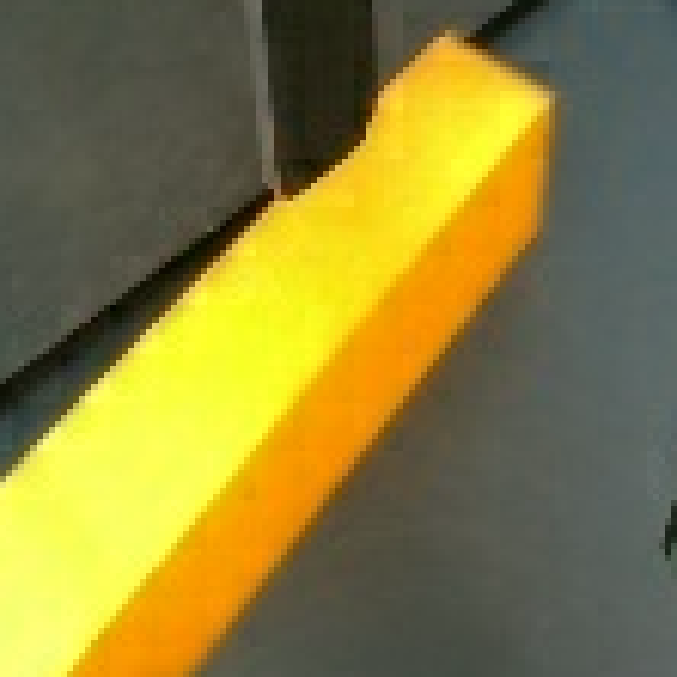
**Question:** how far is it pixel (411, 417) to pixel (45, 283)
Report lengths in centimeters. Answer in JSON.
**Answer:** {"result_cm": 9.8}

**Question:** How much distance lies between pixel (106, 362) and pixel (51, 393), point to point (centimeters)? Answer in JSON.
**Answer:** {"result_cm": 1.6}

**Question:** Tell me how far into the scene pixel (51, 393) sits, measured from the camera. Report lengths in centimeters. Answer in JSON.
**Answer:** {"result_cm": 26.5}

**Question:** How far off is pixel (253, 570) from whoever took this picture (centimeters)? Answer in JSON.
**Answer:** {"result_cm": 22.6}

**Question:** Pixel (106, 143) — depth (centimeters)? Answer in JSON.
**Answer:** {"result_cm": 25.1}

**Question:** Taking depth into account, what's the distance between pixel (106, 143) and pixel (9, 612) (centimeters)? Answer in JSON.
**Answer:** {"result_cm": 9.8}

